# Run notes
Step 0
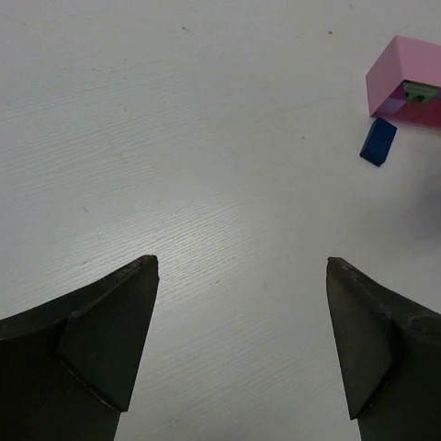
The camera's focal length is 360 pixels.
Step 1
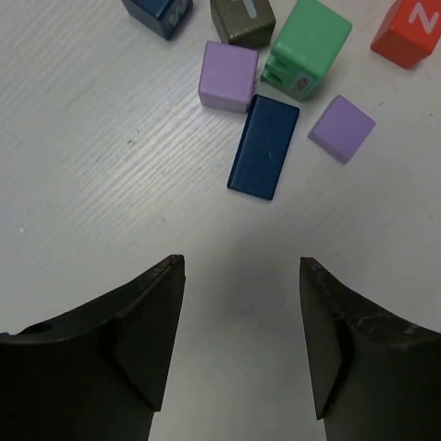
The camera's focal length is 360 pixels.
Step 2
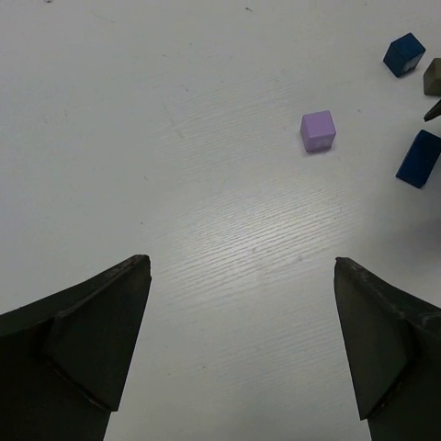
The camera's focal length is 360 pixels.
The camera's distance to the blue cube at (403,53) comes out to 404 millimeters.
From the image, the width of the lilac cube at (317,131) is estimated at 35 millimeters.
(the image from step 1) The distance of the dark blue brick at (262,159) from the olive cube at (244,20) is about 77 millimeters.
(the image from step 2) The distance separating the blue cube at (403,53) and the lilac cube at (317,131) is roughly 142 millimeters.
